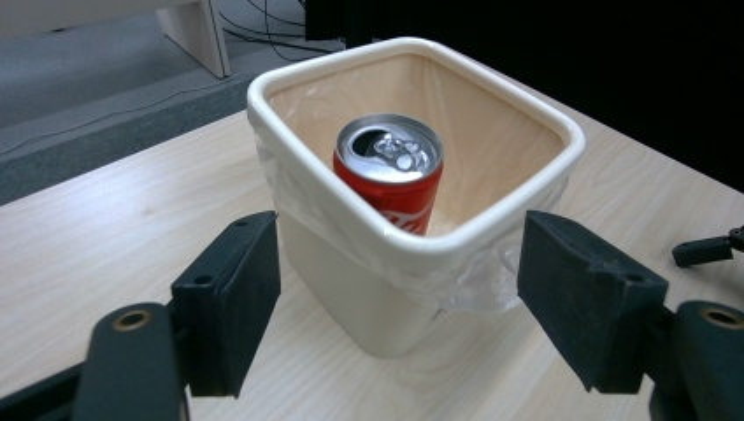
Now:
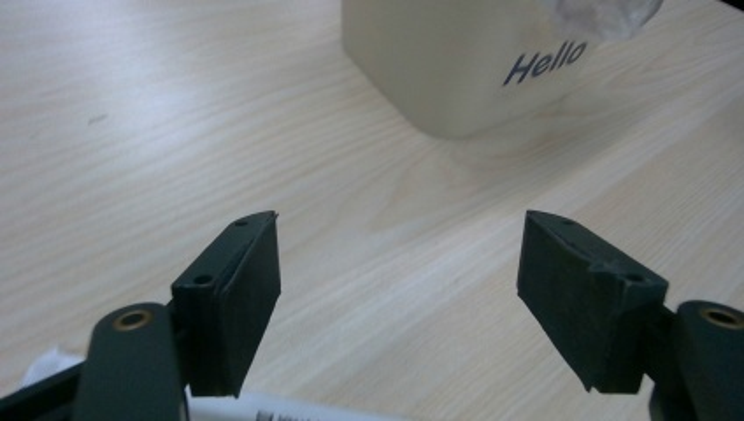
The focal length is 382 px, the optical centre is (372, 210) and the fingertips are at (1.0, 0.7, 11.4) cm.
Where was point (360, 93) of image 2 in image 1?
[308, 315]
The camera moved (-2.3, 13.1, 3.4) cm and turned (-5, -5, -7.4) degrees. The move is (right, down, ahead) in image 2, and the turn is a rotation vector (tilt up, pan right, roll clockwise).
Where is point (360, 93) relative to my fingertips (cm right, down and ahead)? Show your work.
Same point in image 1: (308, 315)
Lens distortion: small
Without the rotation = (308, 315) rotated by (5, 5, 7.4) degrees = (332, 272)
Disparity in y = 272 − 93 = 179 px
Pixels from centre = 272 − 210 = 62 px
Depth = (focal length × move down − pixels from centre × move ahead) ÷ disparity = (382 × 13.1 − 62 × 3.4) ÷ 179 = (5004.2 − 210.8) ÷ 179 = 4793.4 ÷ 179 = 26.8 cm
Right of the camera = (x − centre x) × depth ÷ focal length = (360 − 372) × 26.8 ÷ 382 = -0.8 cm
Down from the camera = (y − centre y) × depth ÷ focal length = (93 − 210) × 26.8 ÷ 382 = -8.2 cm
From the fingertips = (right, down, depth) − fingertips = (-0.8, -8.2, 26.8) − (1.0, 0.7, 11.4) = (-1.8, -8.9, 15.4) cm
Between the fingers? no
